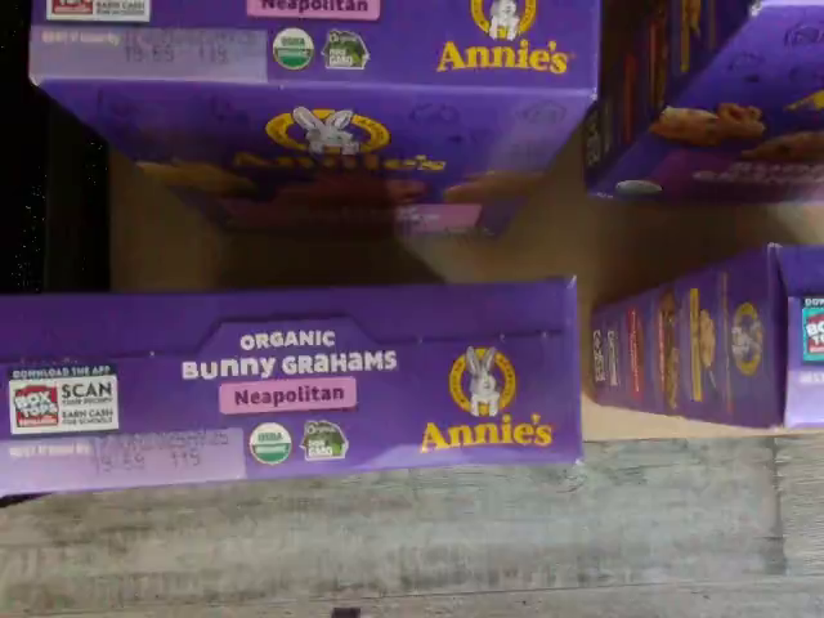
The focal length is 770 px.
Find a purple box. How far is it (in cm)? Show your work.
Pixel: (416, 116)
Edges: (79, 116), (582, 116)
Size in the image = 582 - 79 = 503 px
Real size ≈ 13.3 cm
Distance = focal length * real size / size in the image = 770 * 13.3 / 503 = 20.4 cm
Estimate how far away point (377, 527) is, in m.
0.446
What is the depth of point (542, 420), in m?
0.181
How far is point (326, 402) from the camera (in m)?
0.180
